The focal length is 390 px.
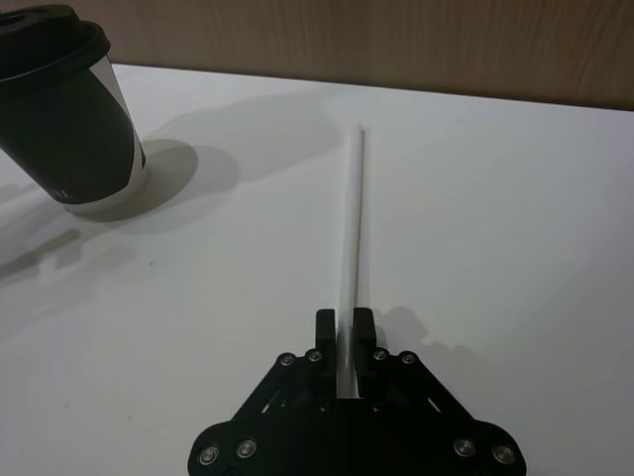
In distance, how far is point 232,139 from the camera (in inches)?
11.39

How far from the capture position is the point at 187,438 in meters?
0.155

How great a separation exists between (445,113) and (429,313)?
0.558ft

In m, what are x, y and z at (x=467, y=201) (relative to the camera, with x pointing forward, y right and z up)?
(0.220, 0.084, 0.020)

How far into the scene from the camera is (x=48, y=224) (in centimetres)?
24.4

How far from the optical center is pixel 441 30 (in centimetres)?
29.5

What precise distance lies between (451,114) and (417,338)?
7.16 inches

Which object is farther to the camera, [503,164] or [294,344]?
[503,164]

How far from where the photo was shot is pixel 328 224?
8.68 inches

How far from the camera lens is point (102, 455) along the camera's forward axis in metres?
0.148

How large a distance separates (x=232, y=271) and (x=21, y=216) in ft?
0.523

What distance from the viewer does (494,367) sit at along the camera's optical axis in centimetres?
15.6

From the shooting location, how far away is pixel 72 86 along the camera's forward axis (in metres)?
0.204

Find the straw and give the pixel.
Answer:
(356, 208)

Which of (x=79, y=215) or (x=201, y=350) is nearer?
(x=201, y=350)

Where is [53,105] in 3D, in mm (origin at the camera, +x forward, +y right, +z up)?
(204, -139, 69)
